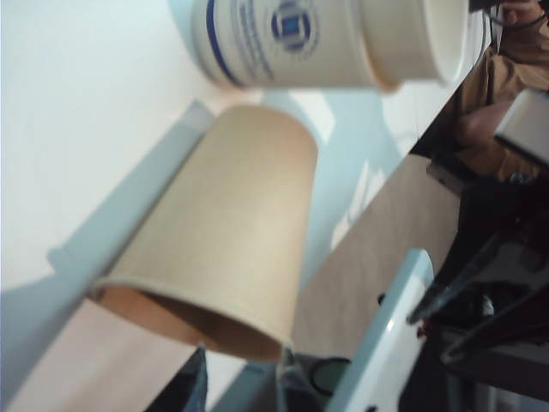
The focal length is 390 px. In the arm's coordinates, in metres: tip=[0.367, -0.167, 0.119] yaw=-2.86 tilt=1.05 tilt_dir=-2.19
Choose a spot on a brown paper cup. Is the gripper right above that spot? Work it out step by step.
Brown paper cup: at (207, 274)
Spot straight below the gripper: (70, 314)
Error right in the picture ≈ 0.014 m
Error up in the picture ≈ 0.019 m
Picture right, in the arm's axes = (cos(yaw), sin(yaw)) = (cos(-2.86), sin(-2.86)) = (-0.961, -0.278)
Picture up, in the arm's axes = (-sin(yaw), cos(yaw)) = (0.278, -0.961)
Move = error right × picture right + error up × picture up = 0.014 × (-0.961, -0.278) + 0.019 × (0.278, -0.961) = (-0.008, -0.022) m
Goal = tip + move = (0.367, -0.167) + (-0.008, -0.022) = (0.359, -0.189) m
Distance to move = √((-0.008)² + (-0.022)²) = 0.023 m
Lined up (within 0.02 m)? 0.023 ≥ 0.02, so no
